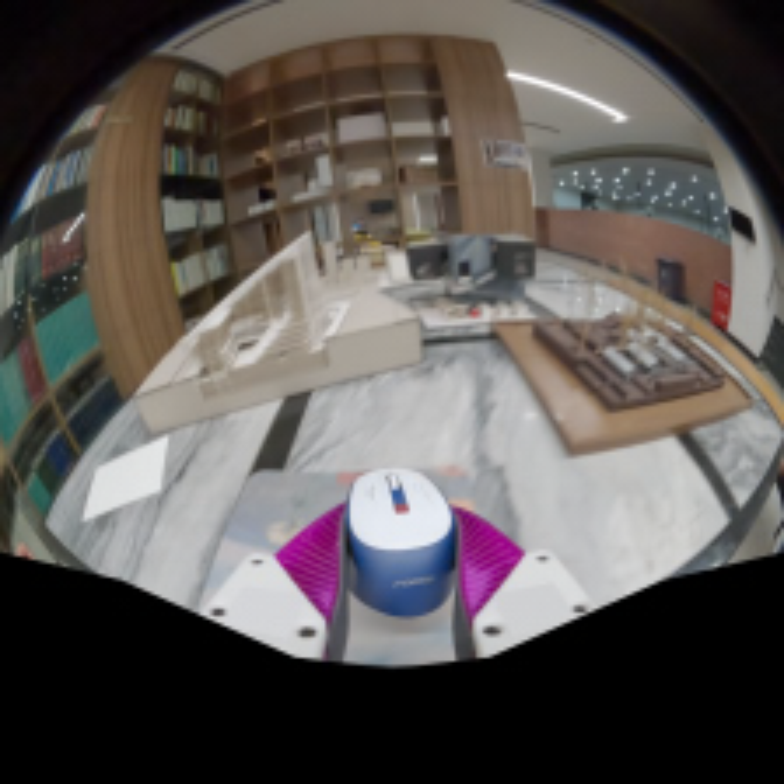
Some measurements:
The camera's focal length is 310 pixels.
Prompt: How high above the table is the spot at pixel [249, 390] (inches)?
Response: Relative to the table, the height of the spot at pixel [249, 390] is 1 inch.

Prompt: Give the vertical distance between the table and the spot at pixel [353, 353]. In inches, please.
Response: Measured up from the table, the spot at pixel [353, 353] is at 2 inches.

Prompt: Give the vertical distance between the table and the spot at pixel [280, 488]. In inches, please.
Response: The spot at pixel [280, 488] is 0 inches above the table.

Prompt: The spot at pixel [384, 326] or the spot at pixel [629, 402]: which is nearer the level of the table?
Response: Of the spot at pixel [384, 326] and the spot at pixel [629, 402], the spot at pixel [629, 402] is lower.

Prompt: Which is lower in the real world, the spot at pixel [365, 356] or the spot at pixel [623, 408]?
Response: Of the spot at pixel [365, 356] and the spot at pixel [623, 408], the spot at pixel [623, 408] is lower.

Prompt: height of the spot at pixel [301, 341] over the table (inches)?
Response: The spot at pixel [301, 341] is 3 inches above the table.

